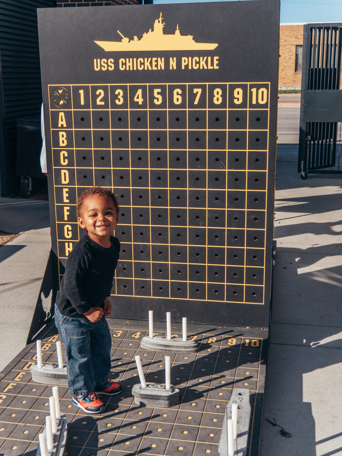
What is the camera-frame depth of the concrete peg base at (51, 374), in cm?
354.3
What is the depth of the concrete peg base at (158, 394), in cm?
325.4
